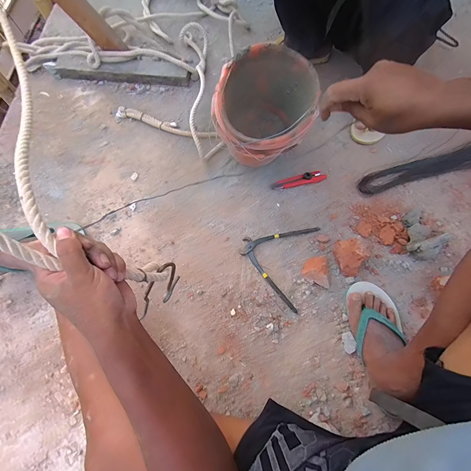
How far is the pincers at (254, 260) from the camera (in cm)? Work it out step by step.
Edge pixels: (296, 230), (297, 314)
True span parallel to the image plane ≈ 21.5 cm
Span in pixels = √((297 − 296)² + (314 − 230)²) = 84 px
Focal length ≈ 270 px
Depth = focal length × true span ÷ span in pixels = 270 × 21.5 ÷ 84 = 69.1 cm
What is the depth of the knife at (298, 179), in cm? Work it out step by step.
Edge pixels: (270, 186), (326, 174)
True span parallel to the image plane ≈ 16.2 cm
Span in pixels = √((326 − 270)² + (186 − 174)²) = 57 px
Depth = focal length × true span ÷ span in pixels = 270 × 16.2 ÷ 57 = 76.7 cm
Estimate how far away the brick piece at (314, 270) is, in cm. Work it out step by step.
Edge pixels: (324, 255), (324, 288)
True span parallel to the image plane ≈ 8.0 cm
Span in pixels = 288 − 255 = 33 px
Depth = focal length × true span ÷ span in pixels = 270 × 8.0 ÷ 33 = 65.5 cm
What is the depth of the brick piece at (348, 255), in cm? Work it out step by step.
Edge pixels: (354, 238), (354, 277)
True span parallel to the image plane ≈ 9.8 cm
Span in pixels = 277 − 238 = 39 px
Depth = focal length × true span ÷ span in pixels = 270 × 9.8 ÷ 39 = 67.8 cm
